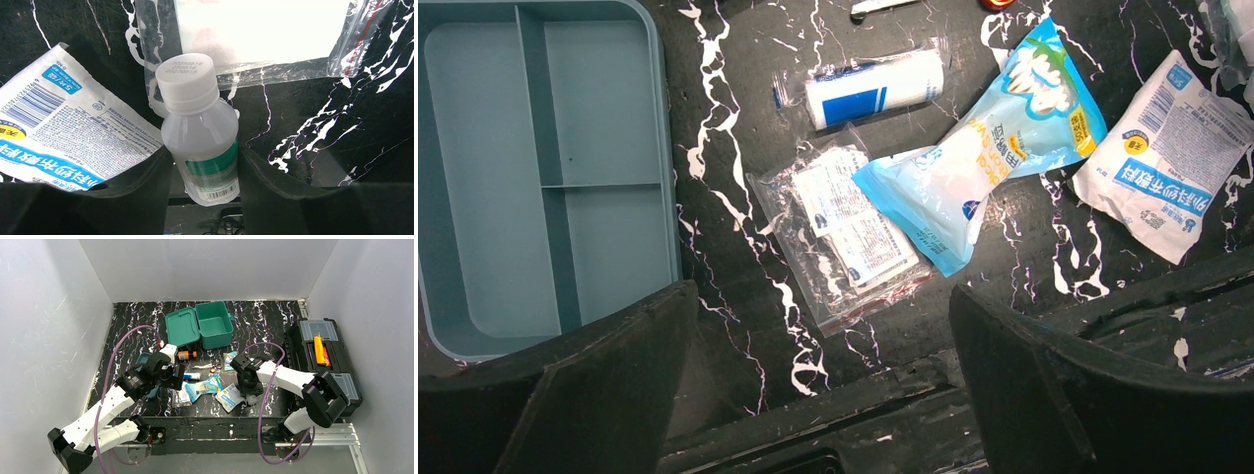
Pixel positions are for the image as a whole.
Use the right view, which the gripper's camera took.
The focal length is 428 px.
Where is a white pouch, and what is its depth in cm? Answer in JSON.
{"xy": [1171, 163], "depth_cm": 28.5}
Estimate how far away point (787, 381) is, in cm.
31.2
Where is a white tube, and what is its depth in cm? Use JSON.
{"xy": [876, 88], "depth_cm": 25.4}
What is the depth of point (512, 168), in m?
0.276
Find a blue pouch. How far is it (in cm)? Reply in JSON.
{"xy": [990, 159], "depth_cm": 26.2}
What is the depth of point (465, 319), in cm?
28.5
